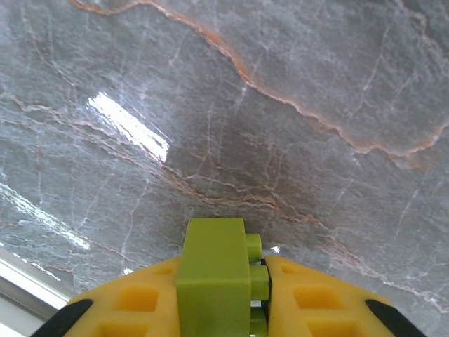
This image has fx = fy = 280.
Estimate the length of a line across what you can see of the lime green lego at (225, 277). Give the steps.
Physical size ~ 2.5 cm
Edges: (177, 277), (268, 277)
Size in the image = 268 - 177 = 91 px
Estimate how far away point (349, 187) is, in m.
0.092
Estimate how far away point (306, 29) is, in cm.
7.6
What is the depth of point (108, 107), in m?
0.086
